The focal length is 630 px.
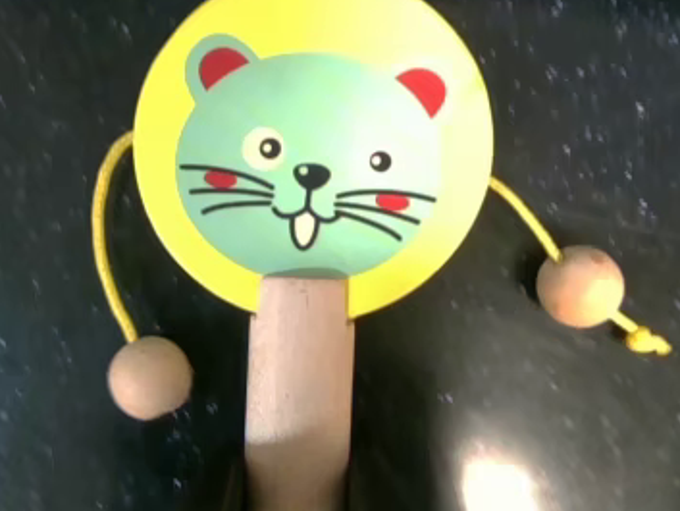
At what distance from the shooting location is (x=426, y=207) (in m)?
0.088

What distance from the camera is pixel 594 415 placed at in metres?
0.100

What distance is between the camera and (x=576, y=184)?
0.099 meters

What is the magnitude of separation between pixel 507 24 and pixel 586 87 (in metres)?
0.015

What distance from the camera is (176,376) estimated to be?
0.293ft

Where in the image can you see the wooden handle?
(295, 411)

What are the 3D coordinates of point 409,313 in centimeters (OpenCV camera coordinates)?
(1.0, 0.9, 9.7)

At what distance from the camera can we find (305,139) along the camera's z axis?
0.085 meters

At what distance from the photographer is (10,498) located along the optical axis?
0.094m

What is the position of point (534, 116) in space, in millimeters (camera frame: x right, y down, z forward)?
(29, -21, 99)

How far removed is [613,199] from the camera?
3.93 inches

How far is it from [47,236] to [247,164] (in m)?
0.034

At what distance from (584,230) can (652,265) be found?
1.2 cm

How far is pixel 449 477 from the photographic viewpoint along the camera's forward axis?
3.88 inches

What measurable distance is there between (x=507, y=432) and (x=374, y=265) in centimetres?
3.5
